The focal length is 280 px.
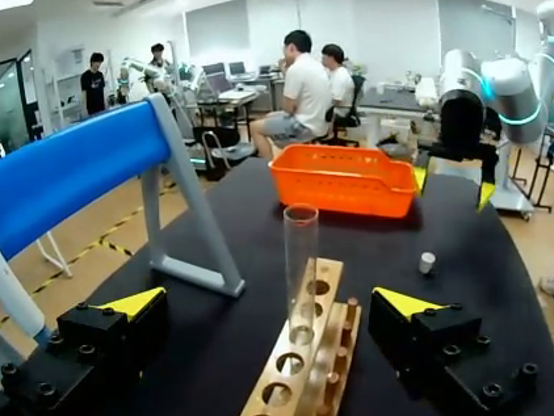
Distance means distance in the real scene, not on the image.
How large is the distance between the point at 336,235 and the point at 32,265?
7.481 feet

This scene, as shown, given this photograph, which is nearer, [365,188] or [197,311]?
[197,311]

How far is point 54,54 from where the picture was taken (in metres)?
2.848

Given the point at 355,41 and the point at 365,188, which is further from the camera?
the point at 355,41

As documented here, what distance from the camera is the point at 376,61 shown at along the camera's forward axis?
434.8 cm

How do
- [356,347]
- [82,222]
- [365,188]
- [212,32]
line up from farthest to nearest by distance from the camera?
[212,32], [82,222], [365,188], [356,347]

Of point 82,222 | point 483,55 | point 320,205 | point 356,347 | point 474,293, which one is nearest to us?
point 356,347

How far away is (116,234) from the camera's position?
1.891 m

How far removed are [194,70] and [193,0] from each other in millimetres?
2541

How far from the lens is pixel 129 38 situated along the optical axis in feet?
13.549

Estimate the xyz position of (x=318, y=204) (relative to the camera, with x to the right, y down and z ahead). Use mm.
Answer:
(83, -7, 554)

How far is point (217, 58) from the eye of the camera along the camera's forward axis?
5358mm

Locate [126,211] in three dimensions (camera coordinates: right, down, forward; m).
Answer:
(-1.305, 0.051, 2.181)

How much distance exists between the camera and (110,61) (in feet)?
12.711

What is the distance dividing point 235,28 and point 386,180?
575.0 cm

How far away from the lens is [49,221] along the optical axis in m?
0.162

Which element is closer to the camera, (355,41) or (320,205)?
(320,205)

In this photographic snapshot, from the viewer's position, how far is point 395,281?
374 millimetres

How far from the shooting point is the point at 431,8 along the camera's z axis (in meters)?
3.469

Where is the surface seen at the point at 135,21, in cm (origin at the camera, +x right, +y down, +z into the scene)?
(-282.0, -371.0, 413.2)

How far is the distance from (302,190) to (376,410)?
0.413 meters

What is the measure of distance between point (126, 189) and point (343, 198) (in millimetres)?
2676

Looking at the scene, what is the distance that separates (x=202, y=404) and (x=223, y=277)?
0.174 metres
